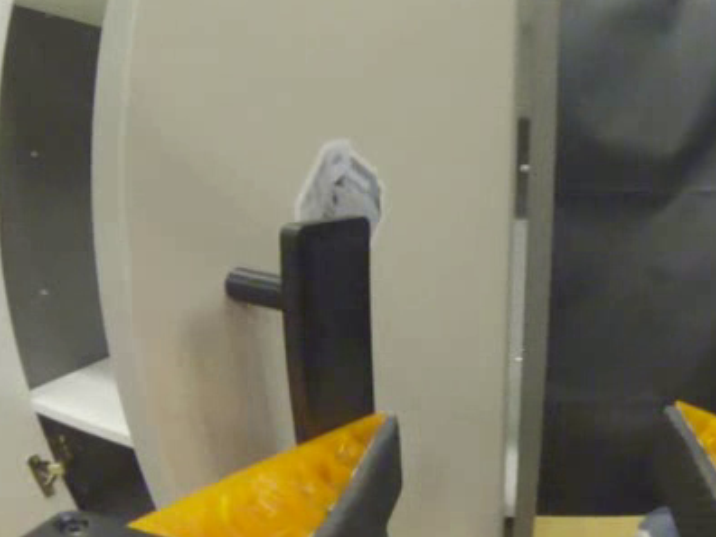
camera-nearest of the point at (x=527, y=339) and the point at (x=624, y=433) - the point at (x=527, y=339)
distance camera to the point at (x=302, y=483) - 12.4 cm
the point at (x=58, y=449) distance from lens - 55.8 cm
